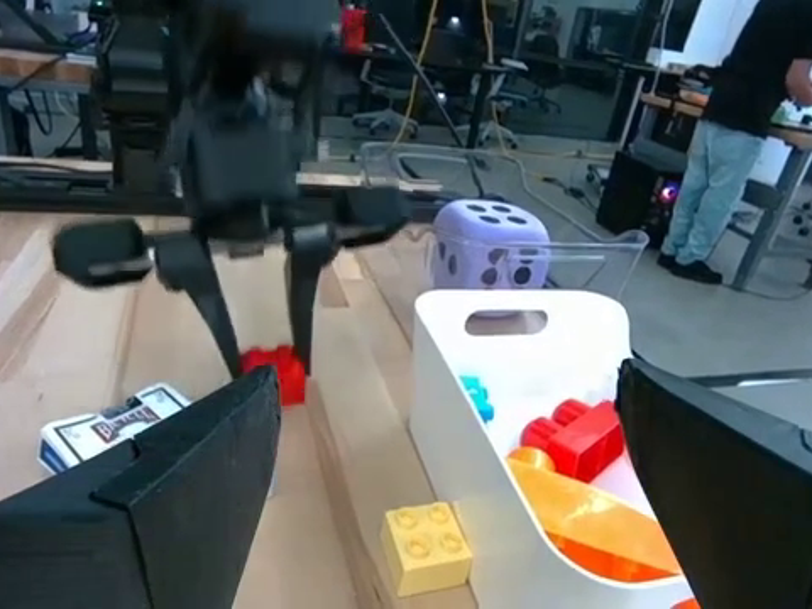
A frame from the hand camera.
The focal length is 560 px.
Operator: Seen from the wrist camera, if a straight sideways move brings the gripper against the red block at <569, 435>, which side of the red block at <569, 435>, right or left, gets touched?
Robot: left
Operator: If the arm carries something sideways from the red block at <569, 435> to the yellow block at <427, 542>, which direction does it move across the picture, left or right?
Robot: left
